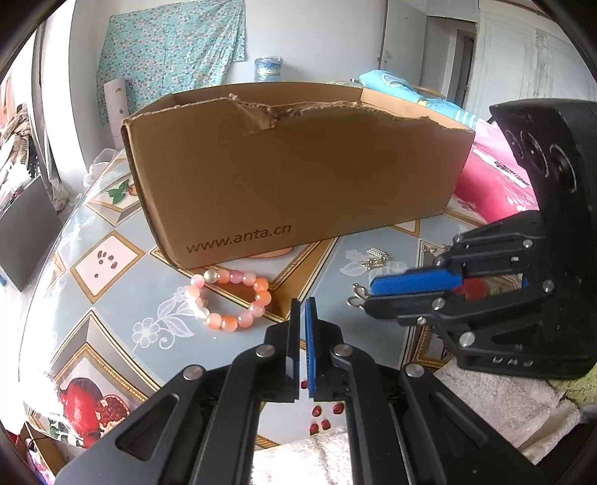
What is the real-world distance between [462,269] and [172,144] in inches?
6.95

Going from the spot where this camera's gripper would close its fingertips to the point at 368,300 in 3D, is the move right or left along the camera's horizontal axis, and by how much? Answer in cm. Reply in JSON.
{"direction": "right", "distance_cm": 4.2}

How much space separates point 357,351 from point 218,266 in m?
0.122

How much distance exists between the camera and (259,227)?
15.7 centimetres

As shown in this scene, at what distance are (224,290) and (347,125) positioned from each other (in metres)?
0.134

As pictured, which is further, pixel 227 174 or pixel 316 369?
pixel 227 174

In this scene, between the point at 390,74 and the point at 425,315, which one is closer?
the point at 425,315

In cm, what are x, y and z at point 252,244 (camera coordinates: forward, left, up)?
(16.6, 3.4, 0.5)

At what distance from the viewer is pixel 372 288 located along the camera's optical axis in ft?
0.471

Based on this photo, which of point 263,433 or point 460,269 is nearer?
point 263,433

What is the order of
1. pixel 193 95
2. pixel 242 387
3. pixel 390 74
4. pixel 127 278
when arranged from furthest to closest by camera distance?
pixel 390 74, pixel 193 95, pixel 127 278, pixel 242 387

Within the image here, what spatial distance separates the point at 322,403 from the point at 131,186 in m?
0.333

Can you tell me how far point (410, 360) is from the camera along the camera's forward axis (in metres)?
0.119

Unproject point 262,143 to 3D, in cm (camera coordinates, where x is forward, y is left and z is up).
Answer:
(11.4, 2.0, 5.9)

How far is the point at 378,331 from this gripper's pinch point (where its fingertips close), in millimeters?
54

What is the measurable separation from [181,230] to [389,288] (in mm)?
138

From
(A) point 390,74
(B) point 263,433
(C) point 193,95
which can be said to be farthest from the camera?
(A) point 390,74

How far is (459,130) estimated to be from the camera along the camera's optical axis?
0.504ft

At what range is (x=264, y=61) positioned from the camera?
4.653 ft

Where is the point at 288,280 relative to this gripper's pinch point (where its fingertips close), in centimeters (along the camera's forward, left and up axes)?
(3.0, 0.7, 1.4)

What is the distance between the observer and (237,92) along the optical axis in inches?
9.87

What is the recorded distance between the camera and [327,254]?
0.595 feet

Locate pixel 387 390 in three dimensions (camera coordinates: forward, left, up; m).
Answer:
(0.065, -0.031, -0.048)

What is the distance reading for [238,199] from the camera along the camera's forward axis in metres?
0.134

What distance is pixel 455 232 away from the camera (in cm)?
22.1

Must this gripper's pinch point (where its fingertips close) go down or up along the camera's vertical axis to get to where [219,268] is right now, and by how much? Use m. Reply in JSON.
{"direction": "up", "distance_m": 0.022}

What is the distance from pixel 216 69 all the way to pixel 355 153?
7.051 ft
